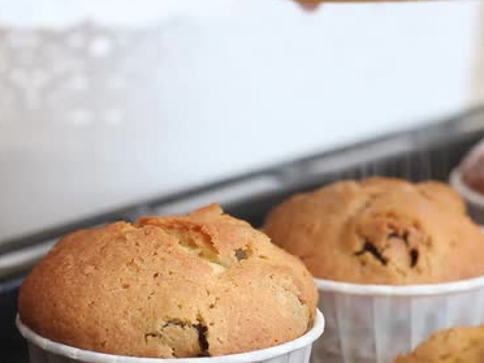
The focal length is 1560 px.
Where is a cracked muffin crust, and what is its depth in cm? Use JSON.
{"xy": [169, 289], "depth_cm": 35.2}
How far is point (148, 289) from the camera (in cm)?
35.1
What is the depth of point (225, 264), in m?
0.364
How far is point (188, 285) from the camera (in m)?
0.353
